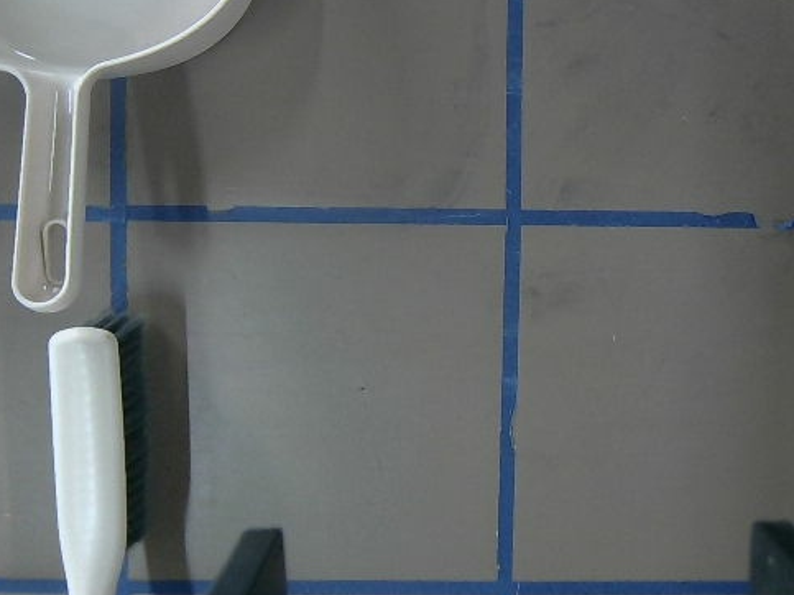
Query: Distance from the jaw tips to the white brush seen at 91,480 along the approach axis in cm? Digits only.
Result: 26.3
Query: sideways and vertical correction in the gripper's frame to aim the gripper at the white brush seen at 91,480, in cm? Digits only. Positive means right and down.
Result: (-22.0, 8.8)
